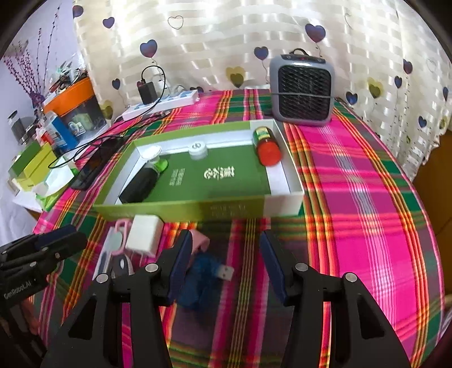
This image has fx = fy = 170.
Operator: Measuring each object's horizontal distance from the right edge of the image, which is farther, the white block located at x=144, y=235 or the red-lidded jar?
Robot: the white block
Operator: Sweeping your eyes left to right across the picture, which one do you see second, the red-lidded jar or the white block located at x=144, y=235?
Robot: the red-lidded jar
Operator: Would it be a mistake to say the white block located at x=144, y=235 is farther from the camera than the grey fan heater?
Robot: yes
